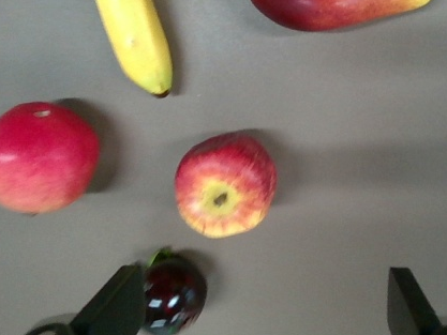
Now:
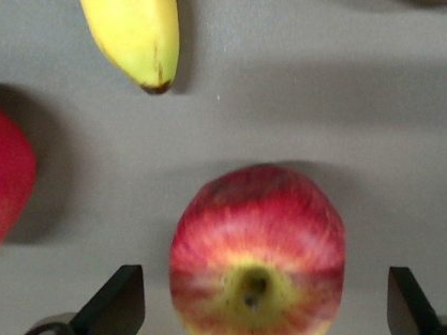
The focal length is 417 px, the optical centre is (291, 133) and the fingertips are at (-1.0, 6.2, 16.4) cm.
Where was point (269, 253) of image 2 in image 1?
[222, 176]
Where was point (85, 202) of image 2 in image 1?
[129, 164]
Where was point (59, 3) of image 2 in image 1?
[103, 47]
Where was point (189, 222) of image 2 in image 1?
[182, 165]
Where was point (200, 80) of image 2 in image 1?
[187, 85]
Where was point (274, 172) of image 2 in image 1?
[230, 136]
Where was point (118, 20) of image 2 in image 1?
[135, 61]
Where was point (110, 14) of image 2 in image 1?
[130, 58]
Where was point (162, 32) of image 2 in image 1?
[160, 64]
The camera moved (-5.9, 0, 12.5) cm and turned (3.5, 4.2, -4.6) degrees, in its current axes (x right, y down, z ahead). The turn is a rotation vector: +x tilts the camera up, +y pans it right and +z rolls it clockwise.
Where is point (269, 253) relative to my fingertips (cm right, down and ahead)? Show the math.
Same point in image 1: (222, 176)
Lens distortion: small
Corrected for the turn = (222, 176) rotated by (-3.5, -4.2, 4.6) degrees = (185, 196)
Shift in x = 185 - 269 = -84 px
Pixels from centre = 185 - 291 = -106 px
Depth = (focal length × move right - pixels from centre × move ahead) / shift = (417 × (-5.9) - (-106) × 12.5) / (-84) = (-2460.3 - (-1325)) / (-84) = -1135.3 / (-84) = 13.5 cm
Right of the camera = (x - centre x) × depth / focal length = (269 - 291) × 13.5 / 417 = -0.7 cm
Down from the camera = (y - centre y) × depth / focal length = (253 - 133) × 13.5 / 417 = 3.9 cm
Offset = (right, down, depth) - fingertips = (-0.7, 3.9, 13.5) - (-1.0, 6.2, 16.4) = (0.3, -2.3, -2.9) cm
Would closing now pinch that exact spot? no
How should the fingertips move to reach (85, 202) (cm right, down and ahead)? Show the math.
Same point in image 1: (129, 164)
Lens distortion: small
Corrected for the turn = (129, 164) rotated by (-3.5, -4.2, 4.6) degrees = (89, 176)
Shift in y = 176 - 202 = -26 px
Pixels from centre = 176 - 133 = 43 px
Depth = (focal length × move down - pixels from centre × move ahead) / shift = (417 × 0 - 43 × 12.5) / (-26) = (0 - 537.5) / (-26) = -537.5 / (-26) = 20.7 cm
Right of the camera = (x - centre x) × depth / focal length = (85 - 291) × 20.7 / 417 = -10.2 cm
Down from the camera = (y - centre y) × depth / focal length = (202 - 133) × 20.7 / 417 = 3.4 cm
Offset = (right, down, depth) - fingertips = (-10.2, 3.4, 20.7) - (-1.0, 6.2, 16.4) = (-9.2, -2.8, 4.3) cm
Would closing now pinch that exact spot? no
